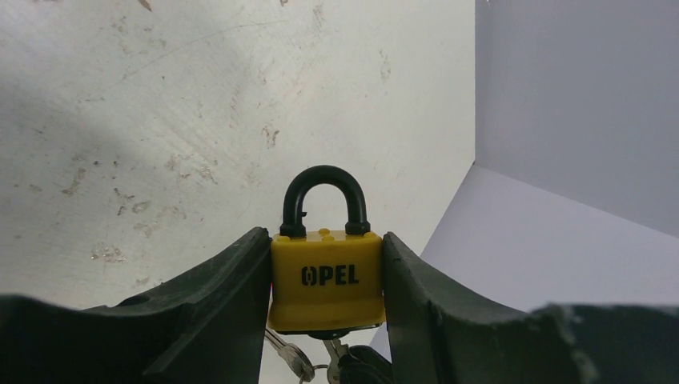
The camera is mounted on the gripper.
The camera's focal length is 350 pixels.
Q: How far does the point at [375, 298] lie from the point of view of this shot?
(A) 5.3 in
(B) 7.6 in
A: A
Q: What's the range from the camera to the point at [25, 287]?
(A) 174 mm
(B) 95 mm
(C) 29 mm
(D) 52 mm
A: A
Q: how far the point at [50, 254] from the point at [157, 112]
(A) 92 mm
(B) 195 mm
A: A
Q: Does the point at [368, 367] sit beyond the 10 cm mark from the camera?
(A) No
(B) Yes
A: B
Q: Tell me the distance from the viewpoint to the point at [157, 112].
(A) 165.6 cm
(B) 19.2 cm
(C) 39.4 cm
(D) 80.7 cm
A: B
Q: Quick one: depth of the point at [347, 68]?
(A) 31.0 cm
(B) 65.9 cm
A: A
